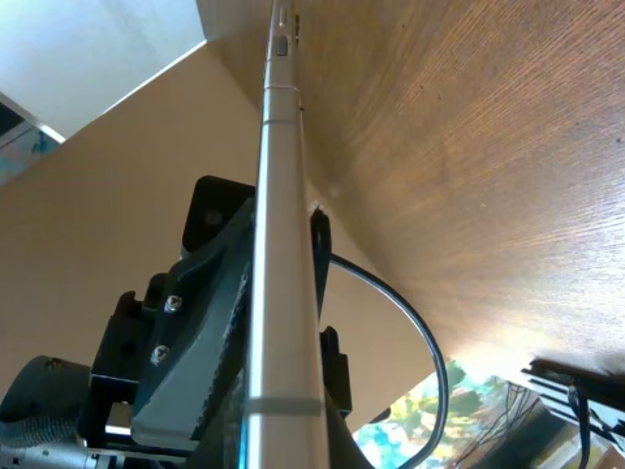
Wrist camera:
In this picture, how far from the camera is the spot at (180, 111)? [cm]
Around 85.5 cm
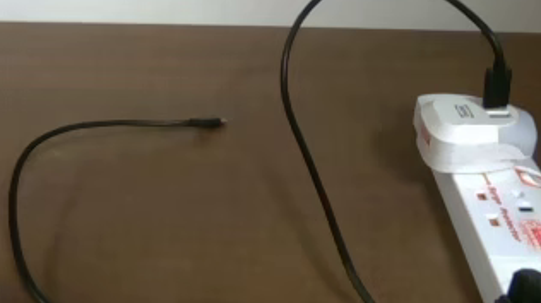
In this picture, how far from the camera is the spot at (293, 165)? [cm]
Around 41.3 cm
